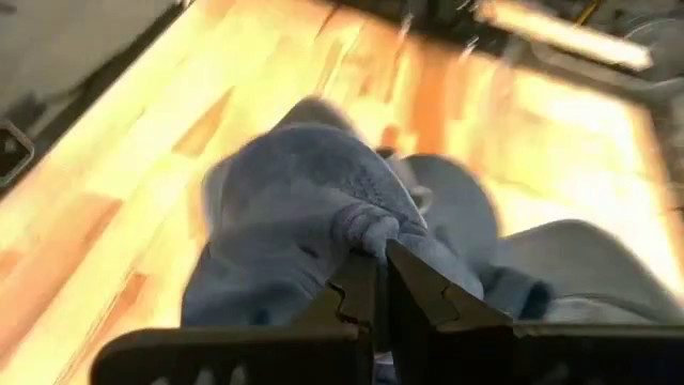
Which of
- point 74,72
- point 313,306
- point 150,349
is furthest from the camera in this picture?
point 74,72

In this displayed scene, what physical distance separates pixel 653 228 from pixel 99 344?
0.609 m

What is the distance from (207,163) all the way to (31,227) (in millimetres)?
159

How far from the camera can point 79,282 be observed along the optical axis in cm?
28.6

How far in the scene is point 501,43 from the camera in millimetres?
589

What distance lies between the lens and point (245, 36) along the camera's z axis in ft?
1.590

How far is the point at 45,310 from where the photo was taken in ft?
0.892

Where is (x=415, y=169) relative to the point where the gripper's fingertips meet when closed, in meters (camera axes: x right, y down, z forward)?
(0.058, -0.044, 0.250)

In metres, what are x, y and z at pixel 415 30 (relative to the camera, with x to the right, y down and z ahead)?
(0.108, -0.270, 0.567)

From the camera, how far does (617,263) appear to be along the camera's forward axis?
0.314 meters

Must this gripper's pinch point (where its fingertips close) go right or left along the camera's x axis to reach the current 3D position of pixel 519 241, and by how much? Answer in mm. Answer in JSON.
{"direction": "right", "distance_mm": 172}

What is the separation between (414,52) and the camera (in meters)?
0.537

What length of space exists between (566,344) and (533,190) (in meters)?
0.448

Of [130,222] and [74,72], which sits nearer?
[130,222]

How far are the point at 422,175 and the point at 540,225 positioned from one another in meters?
0.145

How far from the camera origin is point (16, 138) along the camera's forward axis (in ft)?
1.004

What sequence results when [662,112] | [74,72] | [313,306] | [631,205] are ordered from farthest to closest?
[662,112] > [631,205] > [74,72] > [313,306]

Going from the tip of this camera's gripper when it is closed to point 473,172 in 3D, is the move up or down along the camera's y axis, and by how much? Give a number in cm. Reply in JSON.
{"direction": "up", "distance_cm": 4.5}

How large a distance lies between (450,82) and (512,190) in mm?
191

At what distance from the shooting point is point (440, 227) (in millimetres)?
310

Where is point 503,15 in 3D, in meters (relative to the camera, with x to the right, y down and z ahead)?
(0.287, -0.333, 0.638)

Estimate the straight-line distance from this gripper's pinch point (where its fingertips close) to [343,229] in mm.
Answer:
15

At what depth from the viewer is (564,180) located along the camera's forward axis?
452mm

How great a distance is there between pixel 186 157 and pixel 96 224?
0.337ft

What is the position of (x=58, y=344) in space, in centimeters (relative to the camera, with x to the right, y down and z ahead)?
(-22.3, 11.5, 26.2)

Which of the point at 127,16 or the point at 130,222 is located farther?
the point at 127,16

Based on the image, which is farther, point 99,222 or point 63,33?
point 63,33
